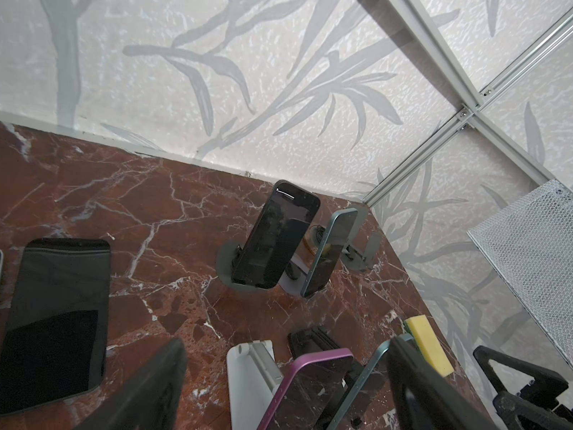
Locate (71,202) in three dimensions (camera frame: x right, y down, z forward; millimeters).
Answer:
(-268, -14, 301)

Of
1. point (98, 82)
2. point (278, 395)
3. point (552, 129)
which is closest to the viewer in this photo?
point (278, 395)

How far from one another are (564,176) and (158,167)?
0.837 metres

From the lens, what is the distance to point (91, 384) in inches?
8.61

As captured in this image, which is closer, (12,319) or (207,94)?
(12,319)

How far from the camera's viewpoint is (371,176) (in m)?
0.783

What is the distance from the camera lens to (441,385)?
68 mm

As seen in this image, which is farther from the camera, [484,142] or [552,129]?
[484,142]

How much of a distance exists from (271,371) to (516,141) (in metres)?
0.745

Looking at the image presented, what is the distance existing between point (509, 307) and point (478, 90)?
20.34 inches

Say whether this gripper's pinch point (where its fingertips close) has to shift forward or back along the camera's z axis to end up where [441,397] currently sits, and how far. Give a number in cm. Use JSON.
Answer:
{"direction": "back", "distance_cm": 3.0}

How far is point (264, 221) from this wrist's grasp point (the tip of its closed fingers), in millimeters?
214

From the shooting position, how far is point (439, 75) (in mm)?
554

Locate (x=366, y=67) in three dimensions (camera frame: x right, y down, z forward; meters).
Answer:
(0.159, -0.275, 0.479)

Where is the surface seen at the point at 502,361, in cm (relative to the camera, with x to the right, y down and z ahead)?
(24.9, 15.7, 27.8)

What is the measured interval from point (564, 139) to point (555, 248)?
22.8 cm

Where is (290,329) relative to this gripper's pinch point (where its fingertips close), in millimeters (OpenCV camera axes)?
(6, 116, 283)

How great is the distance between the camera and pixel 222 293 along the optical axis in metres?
0.346

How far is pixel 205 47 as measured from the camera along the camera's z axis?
362 mm

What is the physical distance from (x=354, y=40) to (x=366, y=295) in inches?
18.61

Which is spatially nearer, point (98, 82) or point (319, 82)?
point (98, 82)

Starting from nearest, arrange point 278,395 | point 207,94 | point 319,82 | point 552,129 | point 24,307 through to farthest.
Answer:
point 278,395 < point 24,307 < point 207,94 < point 319,82 < point 552,129

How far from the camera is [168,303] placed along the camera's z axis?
29.9 centimetres

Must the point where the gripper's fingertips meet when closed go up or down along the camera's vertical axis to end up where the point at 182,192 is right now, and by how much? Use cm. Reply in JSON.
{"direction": "up", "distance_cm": 8.5}

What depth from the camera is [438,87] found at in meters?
0.586

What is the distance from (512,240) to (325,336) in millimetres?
520

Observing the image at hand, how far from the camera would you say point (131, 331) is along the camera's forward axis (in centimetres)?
26.2
